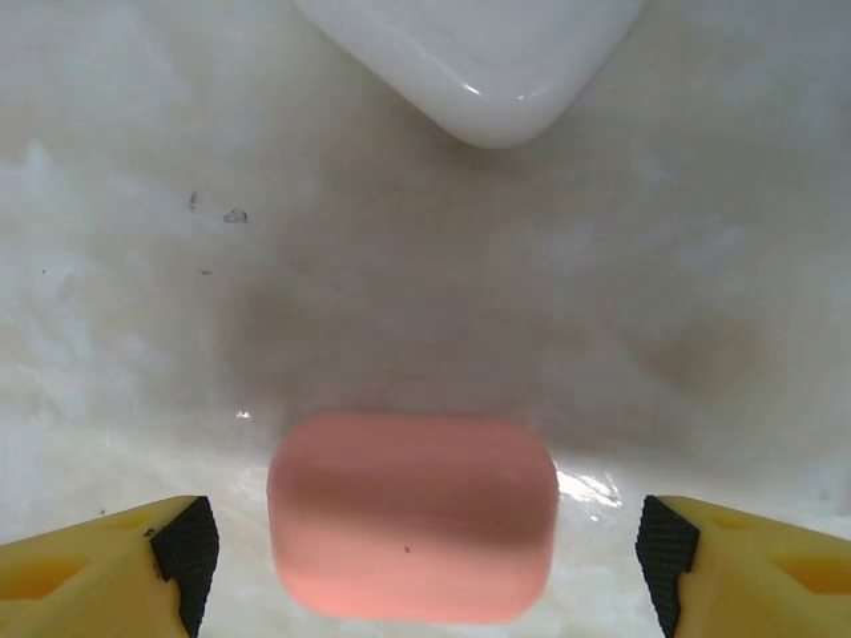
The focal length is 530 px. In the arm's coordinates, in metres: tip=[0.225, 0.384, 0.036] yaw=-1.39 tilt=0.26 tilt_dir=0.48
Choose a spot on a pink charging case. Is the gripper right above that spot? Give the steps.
Pink charging case: pixel (412, 516)
Going straight down, the gripper lands at: (431, 503)
Error right in the picture ≈ -0.003 m
Error up in the picture ≈ -0.002 m
Picture right, in the arm's axes = (cos(yaw), sin(yaw)) = (cos(-1.39), sin(-1.39)) = (0.180, -0.984)
Picture up, in the arm's axes = (-sin(yaw), cos(yaw)) = (0.984, 0.180)
Move = error right · picture right + error up · picture up = -0.003 · (0.180, -0.984) + (-0.002) · (0.984, 0.180) = (-0.003, 0.003) m
Goal = tip + move = (0.225, 0.384) + (-0.003, 0.003) = (0.222, 0.387) m
Distance to move = √((-0.003)² + 0.003²) = 0.004 m
Lined up (within 0.02 m)? 0.004 < 0.02, so yes
